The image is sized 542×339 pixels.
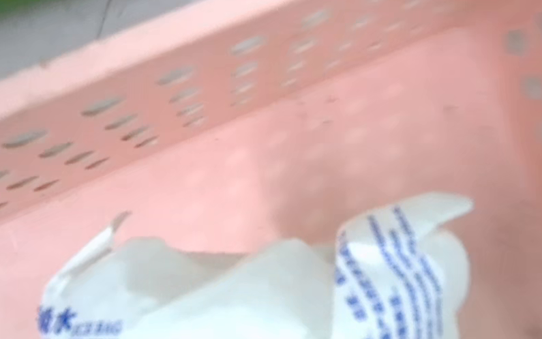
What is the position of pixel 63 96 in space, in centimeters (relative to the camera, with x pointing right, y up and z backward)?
(-3.4, 1.1, -7.6)

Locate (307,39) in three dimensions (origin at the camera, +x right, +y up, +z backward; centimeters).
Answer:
(0.8, 2.8, -10.6)

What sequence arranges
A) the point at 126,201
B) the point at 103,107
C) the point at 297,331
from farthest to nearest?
the point at 126,201 > the point at 103,107 > the point at 297,331

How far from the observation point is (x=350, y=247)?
0.225ft

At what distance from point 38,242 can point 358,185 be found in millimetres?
111

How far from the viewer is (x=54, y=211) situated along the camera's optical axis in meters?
0.153

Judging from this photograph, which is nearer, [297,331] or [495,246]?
[297,331]

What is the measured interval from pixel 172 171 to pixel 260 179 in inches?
1.20

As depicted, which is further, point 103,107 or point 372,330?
point 103,107

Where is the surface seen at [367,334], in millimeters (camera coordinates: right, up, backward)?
(13, -21, -62)

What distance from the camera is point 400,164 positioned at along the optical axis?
0.548ft

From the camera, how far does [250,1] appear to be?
0.079 metres

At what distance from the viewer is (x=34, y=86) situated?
0.245ft

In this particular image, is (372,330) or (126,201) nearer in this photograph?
(372,330)

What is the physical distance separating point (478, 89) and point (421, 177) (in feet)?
0.124

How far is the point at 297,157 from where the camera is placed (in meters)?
0.163

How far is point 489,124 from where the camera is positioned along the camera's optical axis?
171 millimetres

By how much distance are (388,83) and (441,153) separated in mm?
31

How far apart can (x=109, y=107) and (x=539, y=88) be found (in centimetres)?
13.1

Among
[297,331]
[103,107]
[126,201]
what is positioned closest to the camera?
[297,331]

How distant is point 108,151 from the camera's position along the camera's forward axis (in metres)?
0.125

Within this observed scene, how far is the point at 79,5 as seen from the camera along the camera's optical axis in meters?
0.157

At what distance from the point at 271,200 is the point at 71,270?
0.309 ft
